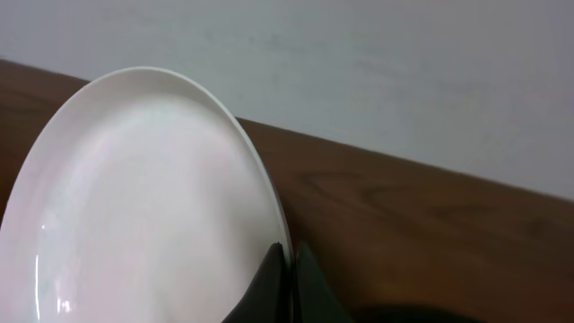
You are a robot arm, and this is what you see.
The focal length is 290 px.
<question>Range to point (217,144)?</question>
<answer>13.3 cm</answer>
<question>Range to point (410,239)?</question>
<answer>37.4 cm</answer>
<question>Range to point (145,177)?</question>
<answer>14.8 cm</answer>
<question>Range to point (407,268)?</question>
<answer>34.1 cm</answer>
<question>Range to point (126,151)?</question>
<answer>15.3 cm</answer>
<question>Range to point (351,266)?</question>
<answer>33.4 cm</answer>
